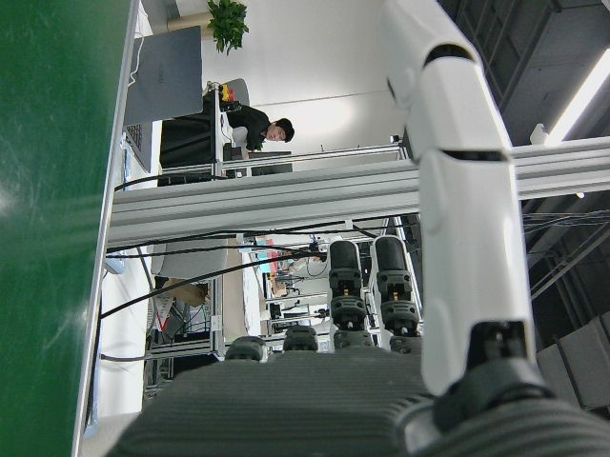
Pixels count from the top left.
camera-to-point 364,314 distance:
23.4 centimetres
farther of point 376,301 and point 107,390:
Point 107,390
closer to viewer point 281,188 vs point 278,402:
Point 278,402
